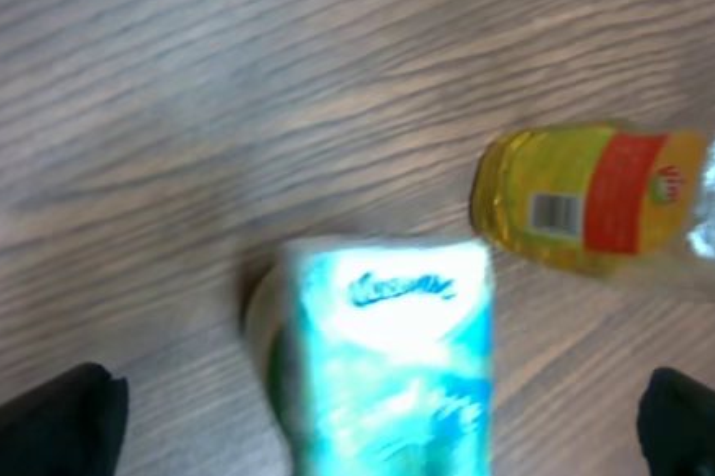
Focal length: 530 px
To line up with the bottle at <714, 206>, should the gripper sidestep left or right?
Right.
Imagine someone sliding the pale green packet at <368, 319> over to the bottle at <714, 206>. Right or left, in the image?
Right.
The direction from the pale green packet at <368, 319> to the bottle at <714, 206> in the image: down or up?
Up.
